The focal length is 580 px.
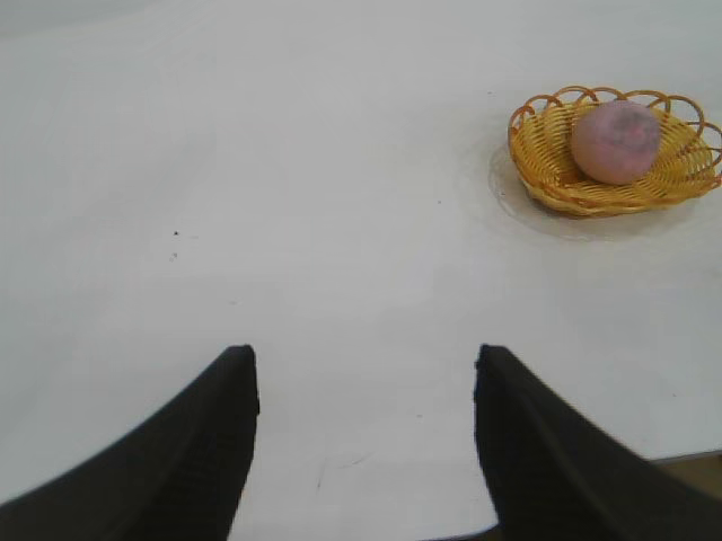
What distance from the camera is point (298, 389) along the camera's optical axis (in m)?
0.36

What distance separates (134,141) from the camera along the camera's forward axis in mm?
486

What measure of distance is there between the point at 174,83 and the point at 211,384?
1.601ft

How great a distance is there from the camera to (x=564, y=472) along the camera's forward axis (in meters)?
0.08

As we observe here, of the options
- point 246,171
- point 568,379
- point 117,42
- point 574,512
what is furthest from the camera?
point 117,42

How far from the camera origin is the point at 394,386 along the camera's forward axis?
36.6 centimetres

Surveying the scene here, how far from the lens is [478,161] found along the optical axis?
48.4cm

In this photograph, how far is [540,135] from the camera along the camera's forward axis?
463mm

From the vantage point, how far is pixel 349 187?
0.46 m

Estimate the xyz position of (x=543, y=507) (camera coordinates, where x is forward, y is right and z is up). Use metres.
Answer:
(0.084, 0.025, -0.036)

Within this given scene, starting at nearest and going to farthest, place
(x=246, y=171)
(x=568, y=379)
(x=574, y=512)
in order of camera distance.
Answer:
(x=574, y=512), (x=568, y=379), (x=246, y=171)

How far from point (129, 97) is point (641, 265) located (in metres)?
0.44

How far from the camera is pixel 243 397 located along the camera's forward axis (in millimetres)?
109

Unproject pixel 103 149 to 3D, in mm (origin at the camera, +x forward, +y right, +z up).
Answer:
(480, -217, 87)

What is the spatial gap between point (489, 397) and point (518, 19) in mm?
575

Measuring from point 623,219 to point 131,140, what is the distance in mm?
401

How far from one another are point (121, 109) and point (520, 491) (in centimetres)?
50.4

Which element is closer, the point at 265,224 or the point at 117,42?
the point at 265,224

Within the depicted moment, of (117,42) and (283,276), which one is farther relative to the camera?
(117,42)

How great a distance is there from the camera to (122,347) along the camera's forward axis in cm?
37.7

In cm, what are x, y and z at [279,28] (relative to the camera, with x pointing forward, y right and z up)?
(58.2, -8.8, 22.6)

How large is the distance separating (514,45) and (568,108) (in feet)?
0.45

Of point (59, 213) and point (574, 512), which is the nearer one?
point (574, 512)
